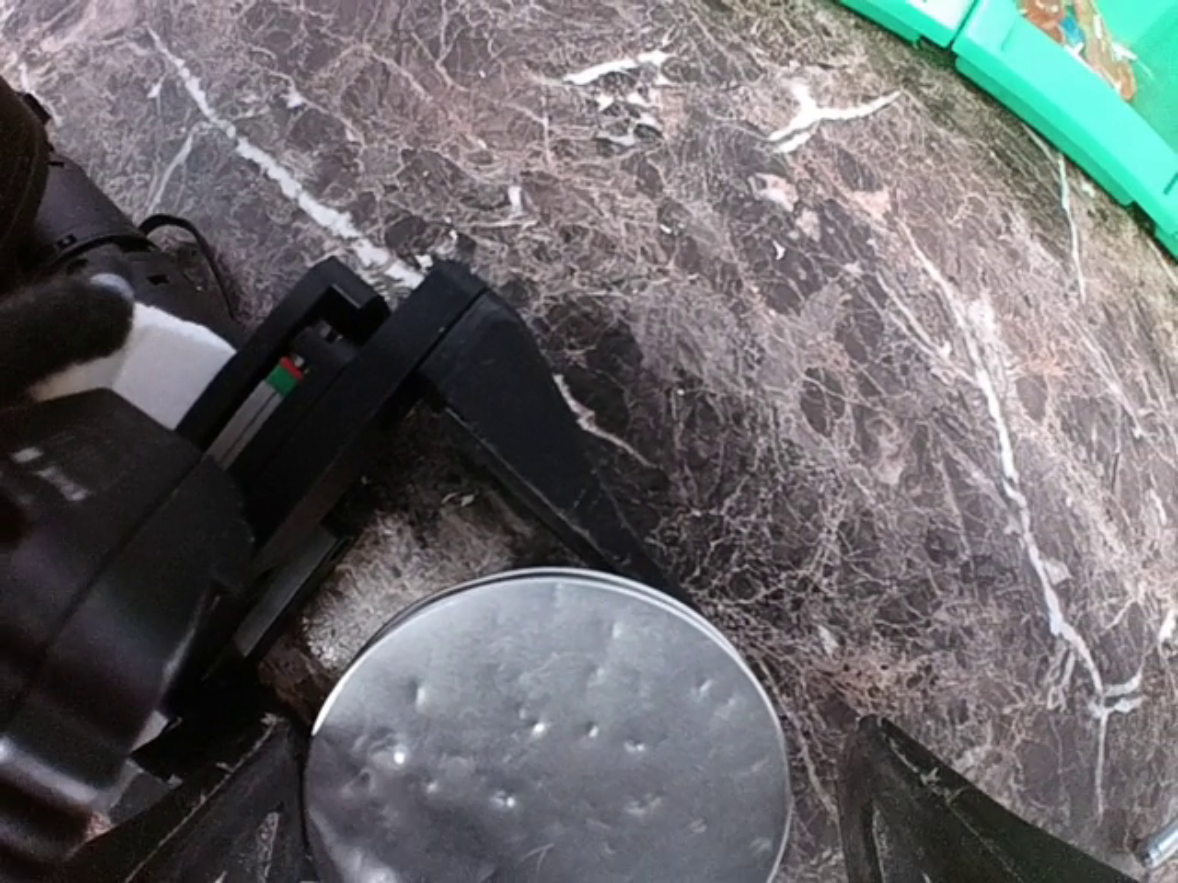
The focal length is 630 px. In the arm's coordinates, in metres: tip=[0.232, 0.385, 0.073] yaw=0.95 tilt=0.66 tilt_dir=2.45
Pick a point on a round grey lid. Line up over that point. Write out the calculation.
Round grey lid: at (542, 725)
Spot straight below the gripper: (574, 762)
Gap right in the picture ≈ -0.005 m
Gap up in the picture ≈ 0.007 m
Picture right, in the arm's axes = (cos(yaw), sin(yaw)) = (cos(0.95), sin(0.95)) = (0.582, 0.813)
Picture up, in the arm's axes = (-sin(yaw), cos(yaw)) = (-0.813, 0.582)
Move = gap right · picture right + gap up · picture up = -0.005 · (0.582, 0.813) + 0.007 · (-0.813, 0.582) = (-0.009, 0.000) m
Target = tip + move = (0.232, 0.385) + (-0.009, 0.000) = (0.223, 0.385) m
Distance to move = √((-0.009)² + 0.000²) = 0.009 m
Lined up before moving (within 0.02 m)? 0.009 < 0.02, so yes
